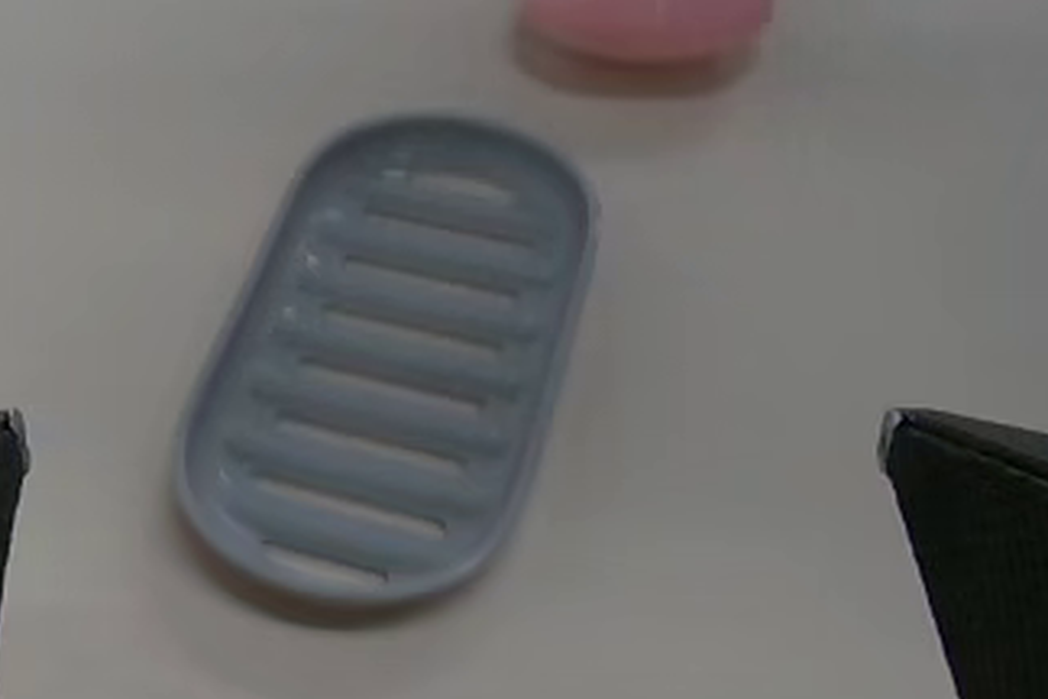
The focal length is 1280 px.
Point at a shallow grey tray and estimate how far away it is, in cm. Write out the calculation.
Location: (370, 409)
Endpoints: (240, 299), (549, 423)
Size in the image = √((549 − 240)² + (423 − 299)²) = 333 px
Physical size ≈ 6.1 cm
Distance = focal length × physical size ÷ size in the image = 1280 × 6.1 ÷ 333 = 23.4 cm
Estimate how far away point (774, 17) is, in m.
0.281
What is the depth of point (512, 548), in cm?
20.6
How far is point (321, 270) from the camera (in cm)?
24.4
